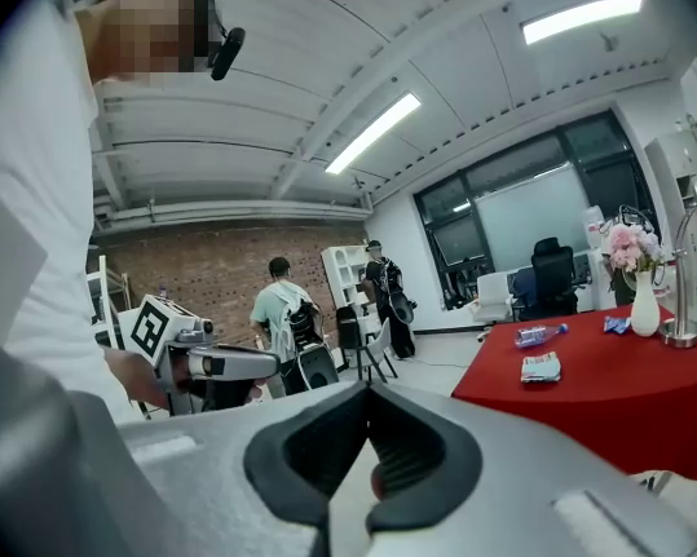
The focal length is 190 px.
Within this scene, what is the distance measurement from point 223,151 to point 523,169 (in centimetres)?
394.2

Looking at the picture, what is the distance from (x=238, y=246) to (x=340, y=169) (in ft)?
5.320

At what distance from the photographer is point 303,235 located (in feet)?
10.165

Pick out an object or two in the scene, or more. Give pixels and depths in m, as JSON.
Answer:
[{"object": "packet", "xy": [542, 370], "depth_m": 0.370}]

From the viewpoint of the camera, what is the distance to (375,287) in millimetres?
2610

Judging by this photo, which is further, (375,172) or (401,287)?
(375,172)

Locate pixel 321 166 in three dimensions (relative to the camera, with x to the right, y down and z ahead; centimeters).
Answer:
(-38.6, -152.5, 246.8)

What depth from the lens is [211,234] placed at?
2.245 meters

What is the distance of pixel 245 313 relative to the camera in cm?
230.8

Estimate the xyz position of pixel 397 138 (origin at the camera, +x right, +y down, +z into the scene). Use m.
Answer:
(0.620, -1.882, 2.265)

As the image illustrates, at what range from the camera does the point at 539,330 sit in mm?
501

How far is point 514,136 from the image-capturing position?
186.8cm

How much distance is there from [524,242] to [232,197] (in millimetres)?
4288

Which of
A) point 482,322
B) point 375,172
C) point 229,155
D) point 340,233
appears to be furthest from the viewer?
point 340,233

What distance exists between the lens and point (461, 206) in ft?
9.556

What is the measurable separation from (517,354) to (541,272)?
188.6 centimetres

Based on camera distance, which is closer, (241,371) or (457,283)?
(241,371)

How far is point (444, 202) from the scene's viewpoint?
3.122 metres
